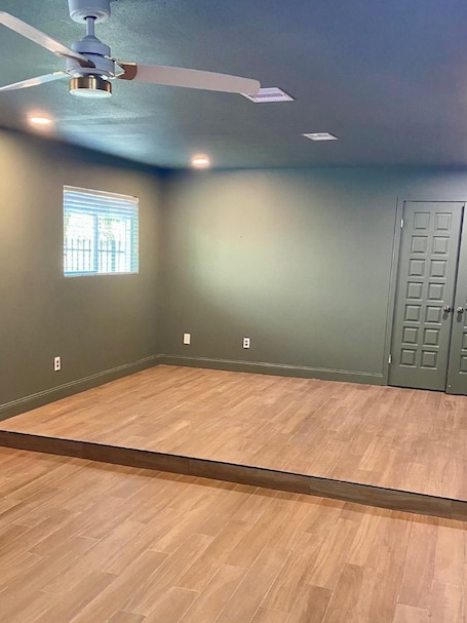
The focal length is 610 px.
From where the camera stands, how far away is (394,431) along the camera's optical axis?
5.11 metres

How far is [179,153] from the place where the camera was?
6087 millimetres

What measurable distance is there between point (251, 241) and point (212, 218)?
1.87 ft

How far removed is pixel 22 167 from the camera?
5119 millimetres

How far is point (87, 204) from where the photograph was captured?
20.2 feet

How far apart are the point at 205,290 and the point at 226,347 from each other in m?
0.74

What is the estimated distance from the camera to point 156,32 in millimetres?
2586

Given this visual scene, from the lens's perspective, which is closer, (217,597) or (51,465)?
(217,597)

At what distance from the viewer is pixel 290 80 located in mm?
3308

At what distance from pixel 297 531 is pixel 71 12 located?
2.77 meters

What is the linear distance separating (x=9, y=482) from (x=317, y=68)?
312cm

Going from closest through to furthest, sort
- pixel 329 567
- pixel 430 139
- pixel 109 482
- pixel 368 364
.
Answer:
pixel 329 567 < pixel 109 482 < pixel 430 139 < pixel 368 364

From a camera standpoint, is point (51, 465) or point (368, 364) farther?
point (368, 364)

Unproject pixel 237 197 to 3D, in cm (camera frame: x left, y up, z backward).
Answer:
(-4, 134, -731)

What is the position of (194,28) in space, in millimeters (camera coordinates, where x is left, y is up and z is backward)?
(161, 1139, -2532)

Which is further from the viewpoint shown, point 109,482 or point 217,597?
point 109,482

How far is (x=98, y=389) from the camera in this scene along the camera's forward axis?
20.4 ft

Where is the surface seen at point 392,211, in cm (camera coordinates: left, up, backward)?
(-173, 107, -683)

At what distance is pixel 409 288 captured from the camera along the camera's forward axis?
22.5 ft

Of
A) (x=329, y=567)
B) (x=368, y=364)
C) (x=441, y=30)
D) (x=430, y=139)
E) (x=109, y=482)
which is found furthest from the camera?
(x=368, y=364)

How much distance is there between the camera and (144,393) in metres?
6.11

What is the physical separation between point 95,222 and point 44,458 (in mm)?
2764

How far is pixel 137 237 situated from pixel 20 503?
4.04 m
